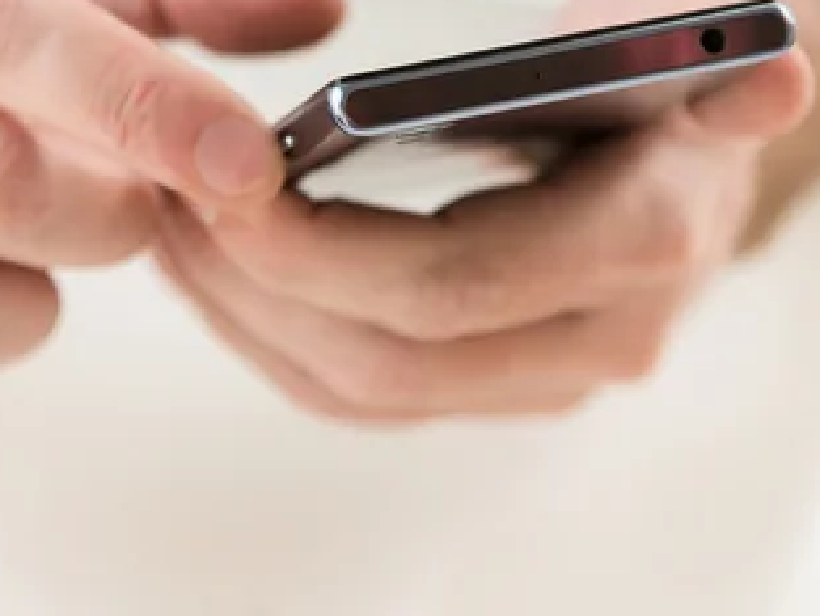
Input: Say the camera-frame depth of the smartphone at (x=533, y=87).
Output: about 35.2cm
